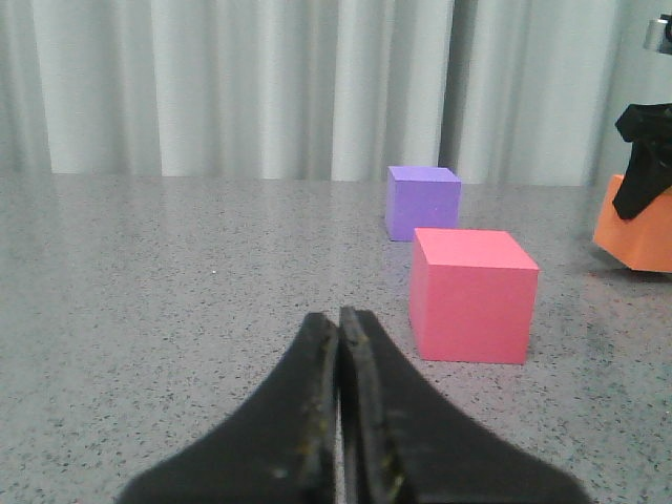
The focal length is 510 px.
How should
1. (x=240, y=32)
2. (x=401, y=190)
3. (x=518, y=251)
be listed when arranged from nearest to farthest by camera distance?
(x=518, y=251)
(x=401, y=190)
(x=240, y=32)

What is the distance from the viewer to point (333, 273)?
1.356 ft

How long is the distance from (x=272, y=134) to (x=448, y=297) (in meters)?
0.455

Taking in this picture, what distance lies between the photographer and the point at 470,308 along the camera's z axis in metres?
0.288

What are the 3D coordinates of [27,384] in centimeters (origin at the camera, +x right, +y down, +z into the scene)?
(-15.9, 8.1, 26.8)

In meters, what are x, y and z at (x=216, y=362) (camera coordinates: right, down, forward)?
(-0.068, 0.076, 0.291)

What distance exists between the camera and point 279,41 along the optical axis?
0.648 metres

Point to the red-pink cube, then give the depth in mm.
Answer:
[471, 295], 285 mm

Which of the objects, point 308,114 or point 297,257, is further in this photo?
point 308,114

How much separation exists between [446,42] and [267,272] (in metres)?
0.415

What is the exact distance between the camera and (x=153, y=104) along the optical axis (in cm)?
68.6

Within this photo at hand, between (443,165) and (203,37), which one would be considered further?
(443,165)

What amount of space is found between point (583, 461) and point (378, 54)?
21.83 inches

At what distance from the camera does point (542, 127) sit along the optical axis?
71.5 cm

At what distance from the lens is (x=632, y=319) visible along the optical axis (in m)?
0.356

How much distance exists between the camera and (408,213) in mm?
480

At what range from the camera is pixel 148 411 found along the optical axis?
252 millimetres

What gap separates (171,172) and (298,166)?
17.2 cm
